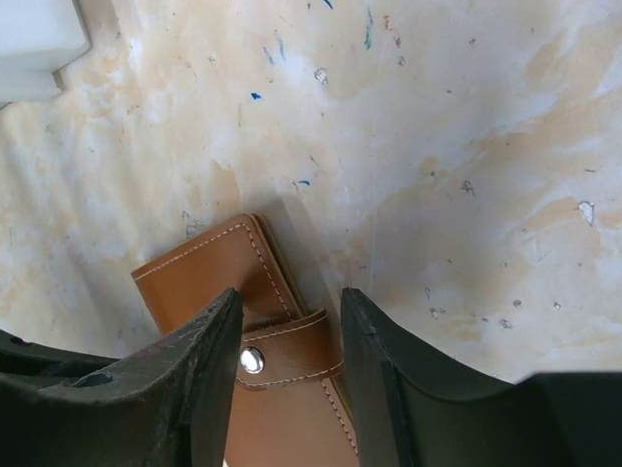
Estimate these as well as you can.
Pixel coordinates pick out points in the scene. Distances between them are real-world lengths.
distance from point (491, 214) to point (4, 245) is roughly 27.4 cm
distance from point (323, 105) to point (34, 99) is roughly 13.9 cm
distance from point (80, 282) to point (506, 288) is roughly 20.9 cm
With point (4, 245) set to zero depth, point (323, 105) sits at -11.8 cm.
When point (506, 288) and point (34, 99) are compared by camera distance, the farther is point (34, 99).
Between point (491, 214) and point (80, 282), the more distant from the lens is point (80, 282).
